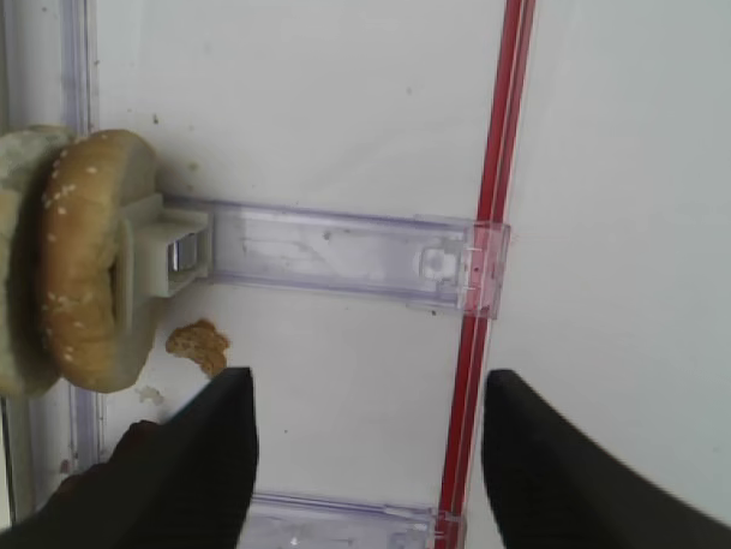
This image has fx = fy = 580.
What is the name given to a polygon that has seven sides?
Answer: A heptagon
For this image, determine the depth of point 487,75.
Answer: 21.3 cm
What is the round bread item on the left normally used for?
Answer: Making burgers or sandwiches
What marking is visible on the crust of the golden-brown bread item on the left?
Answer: The crust is dotted with small, pale seeds.
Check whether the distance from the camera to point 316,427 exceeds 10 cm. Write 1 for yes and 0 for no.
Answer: 1
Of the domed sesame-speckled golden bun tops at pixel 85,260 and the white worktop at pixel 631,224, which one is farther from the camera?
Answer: The white worktop
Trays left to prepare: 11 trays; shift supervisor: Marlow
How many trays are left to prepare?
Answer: 11 trays
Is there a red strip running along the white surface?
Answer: Yes, there is.
